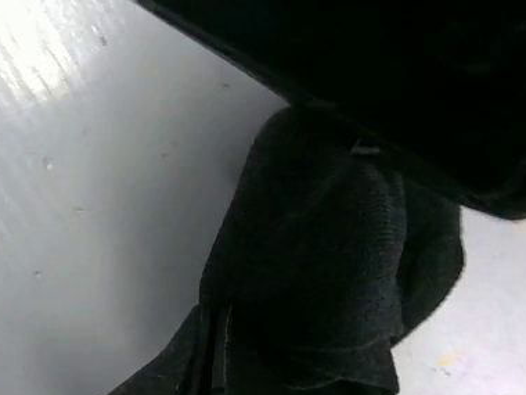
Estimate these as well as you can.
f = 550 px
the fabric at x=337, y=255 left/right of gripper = Right
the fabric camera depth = 13.1 cm
